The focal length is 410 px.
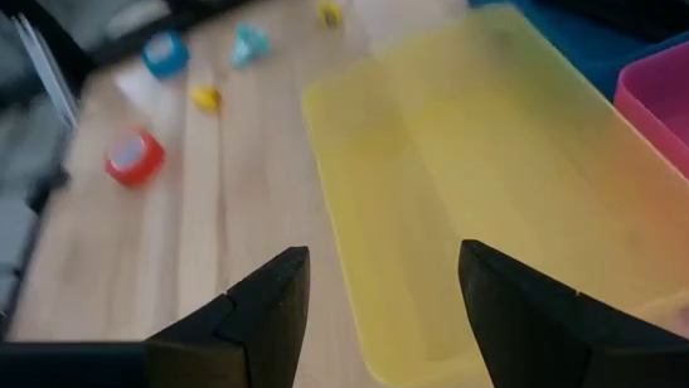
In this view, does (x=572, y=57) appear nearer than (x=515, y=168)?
Yes

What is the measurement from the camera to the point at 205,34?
0.601 meters

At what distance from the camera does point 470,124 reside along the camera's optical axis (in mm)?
354

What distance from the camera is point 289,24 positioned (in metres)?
0.545

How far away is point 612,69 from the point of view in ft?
0.857

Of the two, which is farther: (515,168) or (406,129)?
(406,129)

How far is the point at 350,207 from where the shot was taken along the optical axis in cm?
34.4

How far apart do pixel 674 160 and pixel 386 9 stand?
1.188 feet

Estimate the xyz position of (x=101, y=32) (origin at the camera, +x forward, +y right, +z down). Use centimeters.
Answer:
(67.7, -41.0, -27.3)

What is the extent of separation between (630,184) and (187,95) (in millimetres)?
485

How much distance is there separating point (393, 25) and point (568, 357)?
1.523 feet

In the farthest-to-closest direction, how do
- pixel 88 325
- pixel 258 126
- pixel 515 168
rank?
pixel 258 126, pixel 88 325, pixel 515 168

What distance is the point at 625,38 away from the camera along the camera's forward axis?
0.352 metres

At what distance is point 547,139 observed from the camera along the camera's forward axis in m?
0.321

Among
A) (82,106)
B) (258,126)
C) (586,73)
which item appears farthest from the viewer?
(82,106)

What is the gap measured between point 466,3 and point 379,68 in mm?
183

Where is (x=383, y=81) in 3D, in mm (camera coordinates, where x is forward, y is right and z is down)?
(358, 34, -99)

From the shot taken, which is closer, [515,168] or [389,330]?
[389,330]

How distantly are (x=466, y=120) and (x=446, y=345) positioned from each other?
0.194m

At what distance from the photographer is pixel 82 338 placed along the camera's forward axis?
355 mm

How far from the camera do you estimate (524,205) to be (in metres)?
0.296

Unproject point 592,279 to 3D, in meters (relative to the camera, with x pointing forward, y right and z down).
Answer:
(0.254, 0.155, 0.053)

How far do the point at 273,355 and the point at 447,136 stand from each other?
0.310 metres
